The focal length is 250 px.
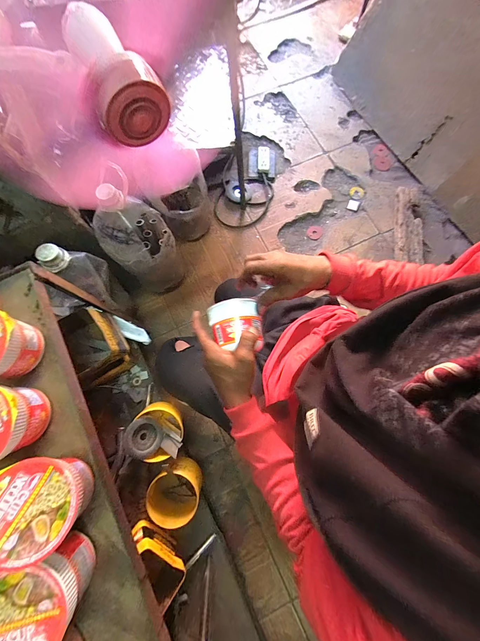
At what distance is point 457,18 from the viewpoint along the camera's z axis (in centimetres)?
65.8

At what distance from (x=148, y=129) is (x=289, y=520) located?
0.491 metres

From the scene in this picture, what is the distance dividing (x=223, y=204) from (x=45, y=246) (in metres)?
0.599

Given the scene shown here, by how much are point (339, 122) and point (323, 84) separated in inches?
7.07

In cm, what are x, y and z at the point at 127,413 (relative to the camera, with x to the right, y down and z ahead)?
(-28.4, 23.3, 62.4)

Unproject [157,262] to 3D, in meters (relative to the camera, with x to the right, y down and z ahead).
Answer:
(-0.210, -0.148, 0.635)

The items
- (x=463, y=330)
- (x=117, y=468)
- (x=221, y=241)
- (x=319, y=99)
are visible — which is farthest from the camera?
(x=319, y=99)

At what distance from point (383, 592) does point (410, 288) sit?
347 mm

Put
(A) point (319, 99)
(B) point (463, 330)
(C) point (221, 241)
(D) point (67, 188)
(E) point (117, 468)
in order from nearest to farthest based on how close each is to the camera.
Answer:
(B) point (463, 330) → (D) point (67, 188) → (E) point (117, 468) → (C) point (221, 241) → (A) point (319, 99)

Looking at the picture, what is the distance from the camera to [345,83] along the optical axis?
3.103 feet

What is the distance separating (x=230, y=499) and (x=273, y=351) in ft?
1.534

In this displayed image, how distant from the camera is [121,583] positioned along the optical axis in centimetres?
31.3

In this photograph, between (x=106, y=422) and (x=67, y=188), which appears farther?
(x=106, y=422)

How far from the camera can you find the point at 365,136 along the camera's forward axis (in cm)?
93.5

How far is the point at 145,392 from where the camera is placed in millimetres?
645

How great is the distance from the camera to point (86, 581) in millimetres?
280

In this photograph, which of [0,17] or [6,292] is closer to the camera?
[0,17]

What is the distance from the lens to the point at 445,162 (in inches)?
30.97

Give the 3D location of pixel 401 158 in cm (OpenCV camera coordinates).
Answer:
(58.4, -58.4, 89.6)

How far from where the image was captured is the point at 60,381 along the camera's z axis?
0.349 metres

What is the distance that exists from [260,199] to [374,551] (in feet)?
3.107

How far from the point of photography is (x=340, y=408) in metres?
0.233

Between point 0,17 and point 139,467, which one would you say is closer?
point 0,17
